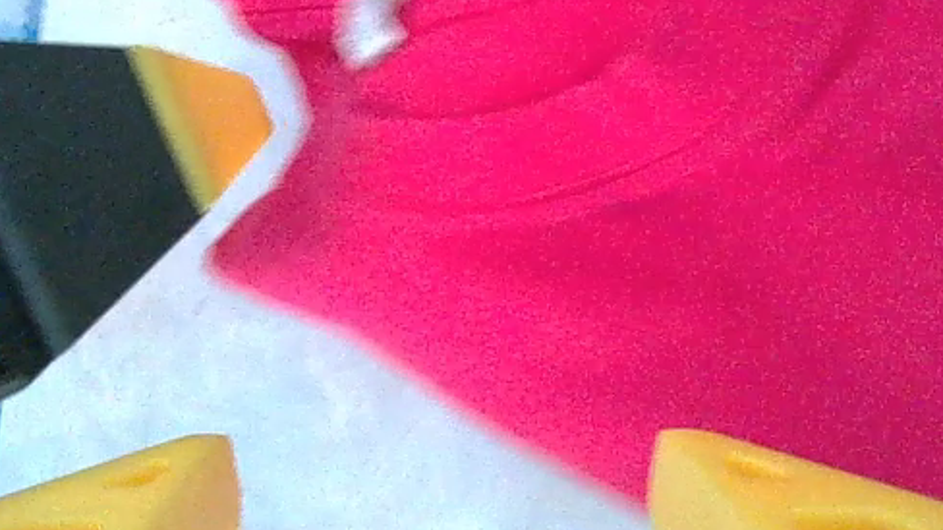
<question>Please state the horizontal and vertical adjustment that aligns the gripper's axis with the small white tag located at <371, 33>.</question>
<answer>left by 1.6 cm; up by 2.4 cm</answer>
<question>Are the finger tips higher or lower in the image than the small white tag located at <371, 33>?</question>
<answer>lower</answer>
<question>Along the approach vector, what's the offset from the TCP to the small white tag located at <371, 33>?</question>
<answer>11.6 cm</answer>
